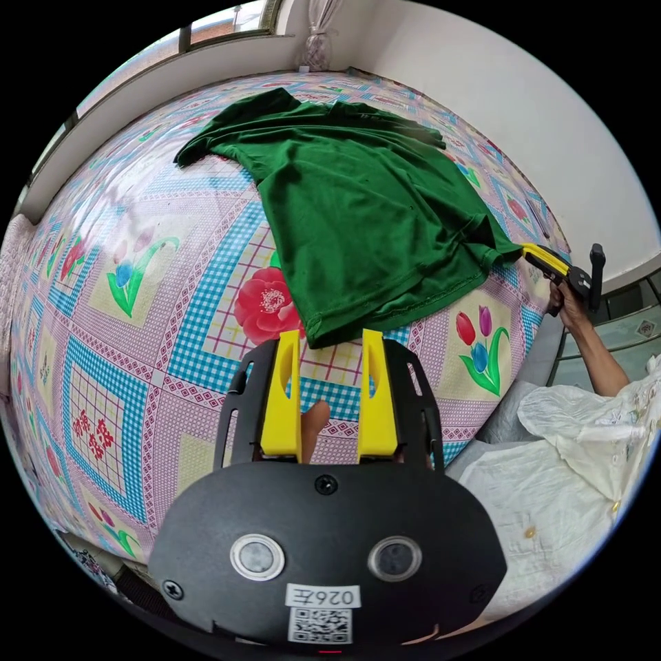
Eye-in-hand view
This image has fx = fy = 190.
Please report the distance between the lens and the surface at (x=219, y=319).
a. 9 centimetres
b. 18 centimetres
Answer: b
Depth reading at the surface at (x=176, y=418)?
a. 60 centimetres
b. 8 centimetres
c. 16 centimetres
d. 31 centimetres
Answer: c
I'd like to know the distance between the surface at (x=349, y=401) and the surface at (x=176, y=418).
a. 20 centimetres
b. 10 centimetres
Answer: a
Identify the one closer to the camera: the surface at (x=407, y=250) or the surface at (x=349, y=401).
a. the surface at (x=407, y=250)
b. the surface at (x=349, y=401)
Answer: b
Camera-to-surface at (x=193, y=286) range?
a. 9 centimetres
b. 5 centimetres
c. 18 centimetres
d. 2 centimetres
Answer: c
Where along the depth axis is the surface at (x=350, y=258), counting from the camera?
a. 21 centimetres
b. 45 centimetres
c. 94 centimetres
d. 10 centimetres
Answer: a
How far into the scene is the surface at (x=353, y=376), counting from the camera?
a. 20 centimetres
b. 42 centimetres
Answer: a
